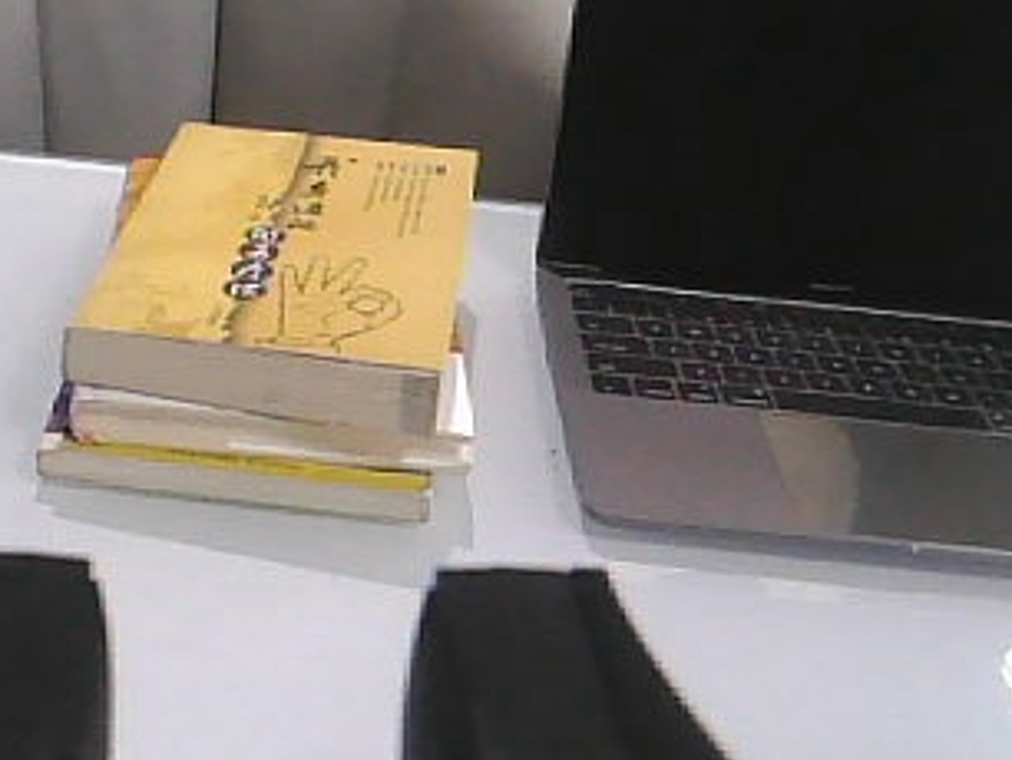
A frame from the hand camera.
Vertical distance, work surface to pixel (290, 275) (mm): 66
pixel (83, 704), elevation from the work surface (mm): 305
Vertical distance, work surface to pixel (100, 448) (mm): 15
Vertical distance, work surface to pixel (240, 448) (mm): 20
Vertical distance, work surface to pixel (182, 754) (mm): 0
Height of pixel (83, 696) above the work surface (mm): 305
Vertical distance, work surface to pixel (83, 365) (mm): 46
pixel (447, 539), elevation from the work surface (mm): 0
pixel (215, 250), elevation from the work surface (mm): 63
